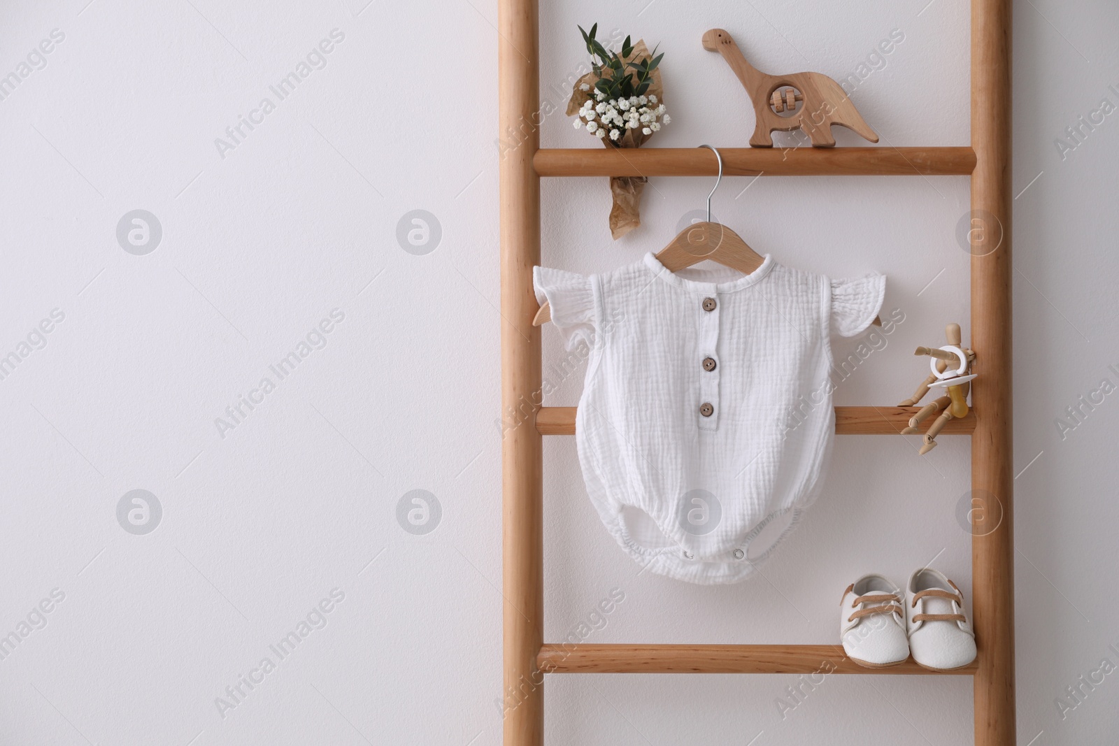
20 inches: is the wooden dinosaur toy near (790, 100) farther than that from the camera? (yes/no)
yes
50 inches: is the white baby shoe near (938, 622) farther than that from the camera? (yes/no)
no
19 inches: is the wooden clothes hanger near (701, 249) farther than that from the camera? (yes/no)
yes
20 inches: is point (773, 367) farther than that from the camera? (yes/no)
yes
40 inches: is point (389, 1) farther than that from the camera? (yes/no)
no
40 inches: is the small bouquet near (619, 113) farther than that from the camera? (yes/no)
no
